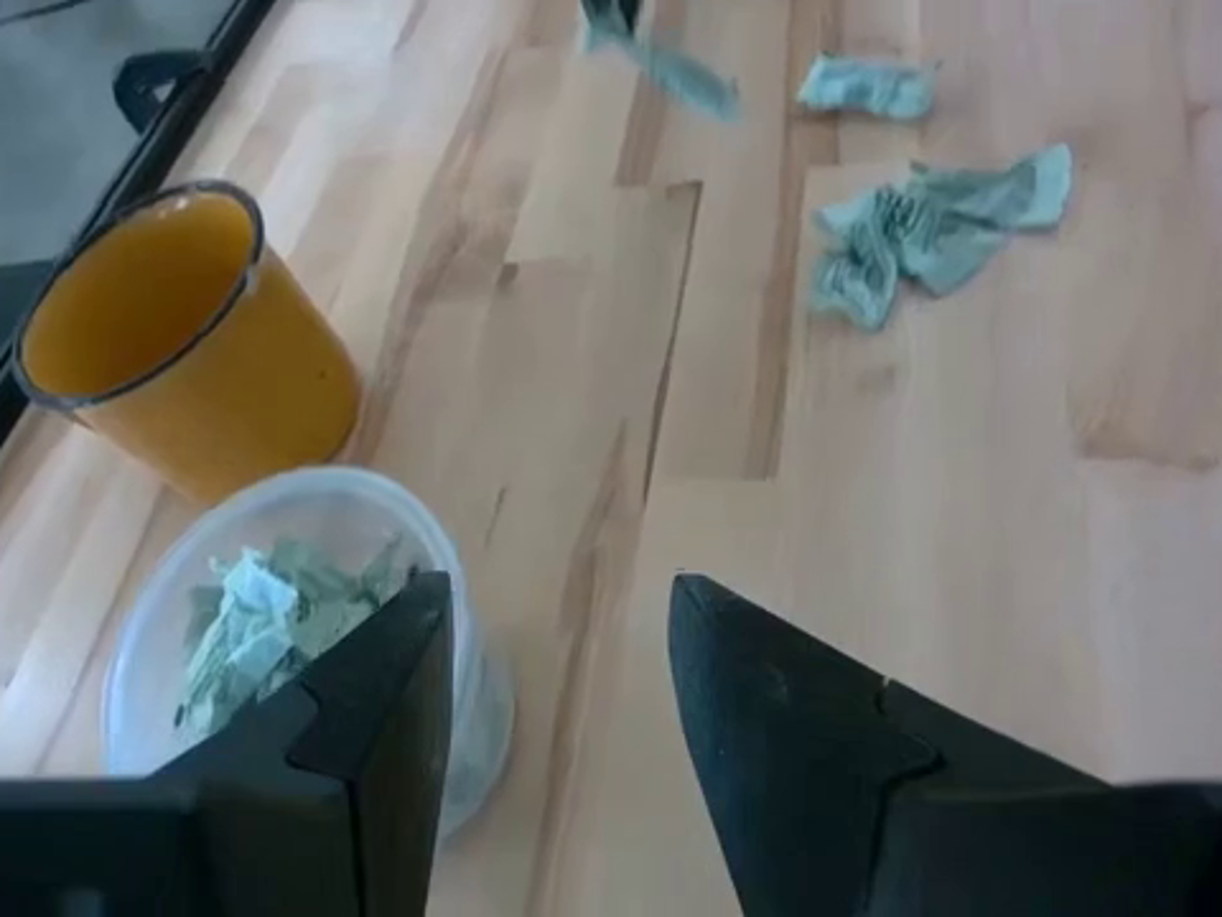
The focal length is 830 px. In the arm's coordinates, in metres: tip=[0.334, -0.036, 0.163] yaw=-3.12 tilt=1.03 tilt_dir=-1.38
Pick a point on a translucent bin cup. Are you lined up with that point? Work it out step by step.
Translucent bin cup: pixel (337, 508)
Going straight down, the gripper lands at: (680, 868)
Offset right in the image ~ -0.076 m
Offset up in the image ~ 0.083 m
Image right, in the arm's axes = (cos(yaw), sin(yaw)) = (cos(-3.12), sin(-3.12)) = (-1.000, -0.022)
Image up, in the arm's axes = (-sin(yaw), cos(yaw)) = (0.022, -1.000)
Move = offset right * image right + offset up * image up = -0.076 * (-1.000, -0.022) + 0.083 * (0.022, -1.000) = (0.078, -0.081) m
Target = tip + move = (0.334, -0.036) + (0.078, -0.081) = (0.412, -0.117) m
Length of the move = sqrt(0.078**2 + (-0.081)**2) = 0.112 m
Lined up (within 0.02 m)? 0.112 >= 0.02, so no
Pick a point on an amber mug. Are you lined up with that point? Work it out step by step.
Amber mug: pixel (207, 370)
Going straight down, the gripper lands at: (680, 868)
Offset right in the image ~ -0.134 m
Offset up in the image ~ 0.151 m
Image right, in the arm's axes = (cos(yaw), sin(yaw)) = (cos(-3.12), sin(-3.12)) = (-1.000, -0.022)
Image up, in the arm's axes = (-sin(yaw), cos(yaw)) = (0.022, -1.000)
Move = offset right * image right + offset up * image up = -0.134 * (-1.000, -0.022) + 0.151 * (0.022, -1.000) = (0.137, -0.148) m
Target = tip + move = (0.334, -0.036) + (0.137, -0.148) = (0.471, -0.184) m
Length of the move = sqrt(0.137**2 + (-0.148)**2) = 0.202 m
Lined up (within 0.02 m)? 0.202 >= 0.02, so no
